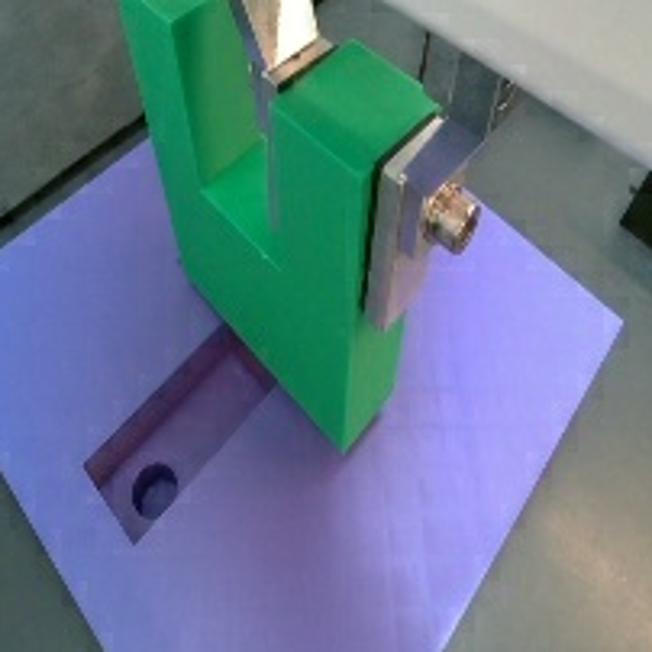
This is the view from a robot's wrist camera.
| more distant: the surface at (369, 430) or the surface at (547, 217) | the surface at (547, 217) |
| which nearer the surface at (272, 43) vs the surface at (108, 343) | the surface at (272, 43) |
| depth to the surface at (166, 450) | 0.218 m |
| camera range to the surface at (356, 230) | 0.125 m |
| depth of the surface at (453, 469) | 0.202 m |
